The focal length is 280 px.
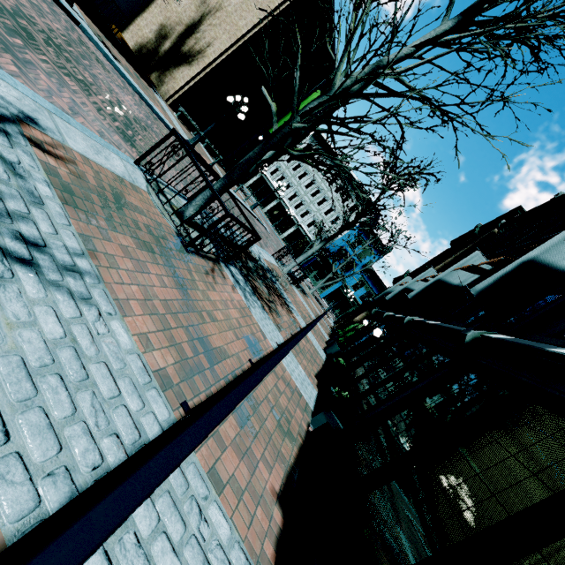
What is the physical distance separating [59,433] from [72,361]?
489 mm

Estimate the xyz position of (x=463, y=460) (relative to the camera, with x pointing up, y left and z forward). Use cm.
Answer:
(-208, -212, 331)

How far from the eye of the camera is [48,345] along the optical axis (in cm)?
185

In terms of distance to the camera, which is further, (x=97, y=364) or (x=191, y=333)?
(x=191, y=333)

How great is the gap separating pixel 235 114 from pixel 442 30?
18.9 meters

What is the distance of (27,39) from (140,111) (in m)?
4.90

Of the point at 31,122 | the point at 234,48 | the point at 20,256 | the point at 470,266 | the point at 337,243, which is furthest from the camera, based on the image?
the point at 337,243

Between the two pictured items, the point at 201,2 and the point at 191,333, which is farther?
the point at 201,2

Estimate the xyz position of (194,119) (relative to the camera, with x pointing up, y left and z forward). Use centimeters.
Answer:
(1092, 589, 1894)

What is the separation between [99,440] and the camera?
1770mm

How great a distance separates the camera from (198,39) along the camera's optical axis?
54.4 ft

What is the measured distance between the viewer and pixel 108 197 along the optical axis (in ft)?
12.4

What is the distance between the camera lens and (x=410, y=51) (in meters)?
4.66

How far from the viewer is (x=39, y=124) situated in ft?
11.0

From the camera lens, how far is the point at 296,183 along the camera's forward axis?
4191cm

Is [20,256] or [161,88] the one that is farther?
[161,88]

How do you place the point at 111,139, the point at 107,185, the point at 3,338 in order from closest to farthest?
1. the point at 3,338
2. the point at 107,185
3. the point at 111,139

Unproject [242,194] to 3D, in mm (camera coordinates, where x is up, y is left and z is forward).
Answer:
(8172, 3737, 26281)

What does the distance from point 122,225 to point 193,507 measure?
3.20 metres

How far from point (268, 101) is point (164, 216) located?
9.47 ft

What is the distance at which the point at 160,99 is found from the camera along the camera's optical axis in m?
15.1

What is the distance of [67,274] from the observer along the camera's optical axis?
2348 millimetres

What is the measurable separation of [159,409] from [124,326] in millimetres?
806
